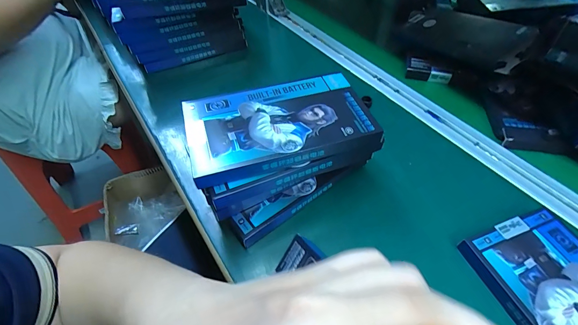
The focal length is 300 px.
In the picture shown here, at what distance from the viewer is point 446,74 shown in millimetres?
430

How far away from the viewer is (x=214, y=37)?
465 mm

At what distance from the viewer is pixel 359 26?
2.844ft

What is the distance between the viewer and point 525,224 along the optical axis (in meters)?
0.276

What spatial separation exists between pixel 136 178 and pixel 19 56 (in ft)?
1.222

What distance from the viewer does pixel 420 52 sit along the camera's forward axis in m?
0.452

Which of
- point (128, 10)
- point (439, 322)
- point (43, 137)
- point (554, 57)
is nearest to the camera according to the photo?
point (439, 322)

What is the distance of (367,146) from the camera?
281 mm

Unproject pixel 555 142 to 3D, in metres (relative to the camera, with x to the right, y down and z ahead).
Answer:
(0.305, -0.022, 0.345)

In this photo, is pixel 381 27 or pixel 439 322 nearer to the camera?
pixel 439 322

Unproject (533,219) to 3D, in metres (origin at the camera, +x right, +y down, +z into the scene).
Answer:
(0.226, 0.053, 0.278)

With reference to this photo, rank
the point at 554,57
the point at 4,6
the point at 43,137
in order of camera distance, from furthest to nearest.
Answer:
the point at 43,137 > the point at 4,6 > the point at 554,57

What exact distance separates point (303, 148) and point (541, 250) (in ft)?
0.737

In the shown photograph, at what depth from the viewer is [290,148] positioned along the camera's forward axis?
251 mm

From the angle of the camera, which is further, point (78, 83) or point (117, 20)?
point (78, 83)

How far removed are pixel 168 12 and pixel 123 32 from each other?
8.3 centimetres

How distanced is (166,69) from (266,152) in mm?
330

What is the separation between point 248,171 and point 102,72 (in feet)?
2.138

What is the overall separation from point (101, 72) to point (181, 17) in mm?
391

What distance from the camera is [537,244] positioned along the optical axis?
264mm

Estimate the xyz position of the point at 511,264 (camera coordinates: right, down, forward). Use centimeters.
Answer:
(18.8, 8.6, 25.4)

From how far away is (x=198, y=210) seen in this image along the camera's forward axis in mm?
313
